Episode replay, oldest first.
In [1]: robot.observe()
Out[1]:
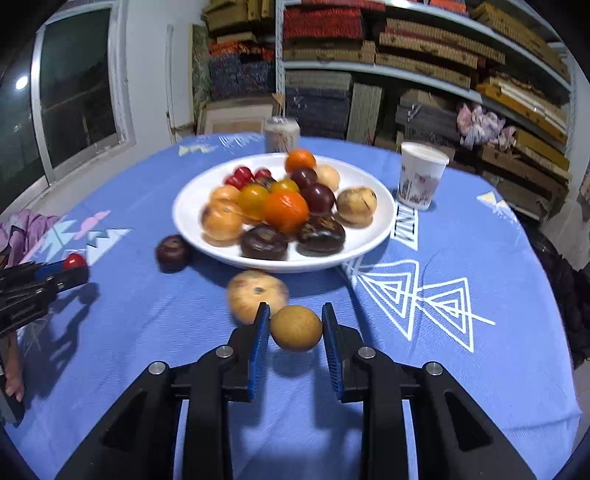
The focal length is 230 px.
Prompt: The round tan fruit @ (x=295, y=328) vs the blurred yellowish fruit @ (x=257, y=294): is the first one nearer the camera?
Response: yes

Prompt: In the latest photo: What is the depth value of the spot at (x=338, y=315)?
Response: 17.1 centimeters

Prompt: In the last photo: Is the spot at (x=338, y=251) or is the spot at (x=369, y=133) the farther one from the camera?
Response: the spot at (x=369, y=133)

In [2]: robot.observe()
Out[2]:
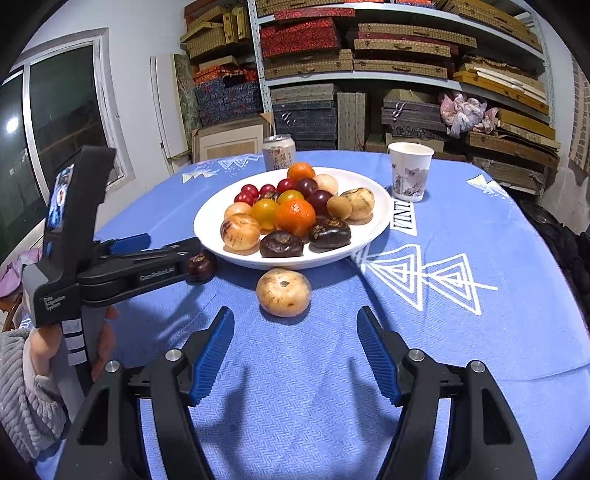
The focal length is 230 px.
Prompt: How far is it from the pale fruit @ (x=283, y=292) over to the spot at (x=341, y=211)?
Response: 12.0 centimeters

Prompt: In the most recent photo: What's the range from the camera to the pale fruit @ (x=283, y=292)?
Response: 17.5 centimeters

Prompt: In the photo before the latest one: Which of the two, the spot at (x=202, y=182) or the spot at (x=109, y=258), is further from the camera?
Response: the spot at (x=202, y=182)

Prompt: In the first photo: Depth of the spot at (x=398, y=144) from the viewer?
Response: 107.4 centimeters

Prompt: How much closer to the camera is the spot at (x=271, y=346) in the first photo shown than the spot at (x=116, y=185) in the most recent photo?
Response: 87.6 centimeters

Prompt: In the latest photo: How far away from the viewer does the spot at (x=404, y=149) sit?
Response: 31.5 centimeters

